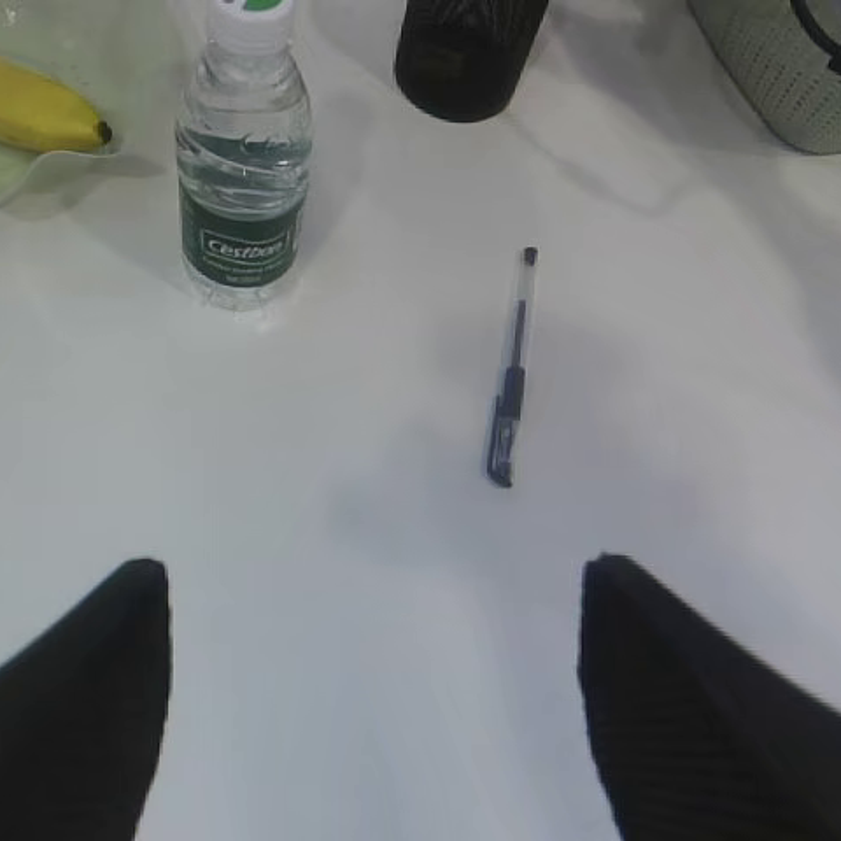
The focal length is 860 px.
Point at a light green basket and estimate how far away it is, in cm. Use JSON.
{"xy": [833, 91], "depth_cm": 52.5}
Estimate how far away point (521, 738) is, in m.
0.373
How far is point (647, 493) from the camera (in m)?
0.438
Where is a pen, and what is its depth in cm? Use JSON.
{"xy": [508, 403], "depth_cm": 44.3}
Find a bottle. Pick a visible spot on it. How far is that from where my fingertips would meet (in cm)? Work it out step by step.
Where the fingertips would meet: at (375, 617), depth ≈ 12.0 cm
Bottle: at (244, 127), depth ≈ 35.0 cm
Forward = object depth - fingertip depth = 35.0 - 12.0 = 23.0 cm
Right of the fingertips ≈ -4.9 cm
Down from the fingertips ≈ -13.9 cm
Total distance = √(forward² + right² + down²) = √(23.0² + (-4.9)² + (-13.9)²) = 27.3 cm
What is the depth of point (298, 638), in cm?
37.8
